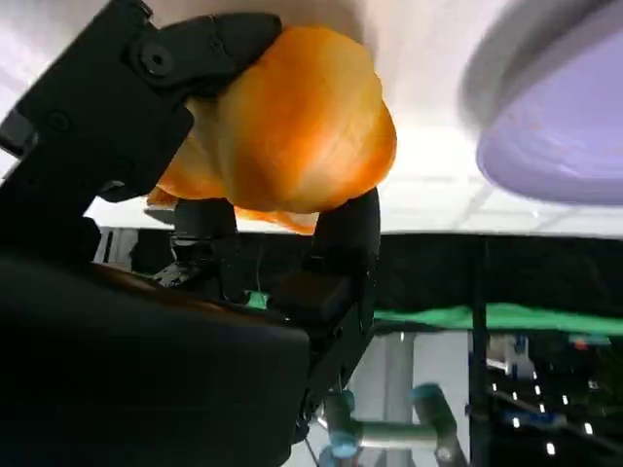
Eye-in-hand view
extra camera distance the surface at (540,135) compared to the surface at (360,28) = 4.9 centimetres.
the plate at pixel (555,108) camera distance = 16.2 centimetres.
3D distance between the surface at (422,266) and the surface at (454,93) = 61.6 centimetres.
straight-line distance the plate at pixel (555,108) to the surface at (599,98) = 1.6 centimetres.
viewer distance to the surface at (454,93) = 16.6 centimetres.
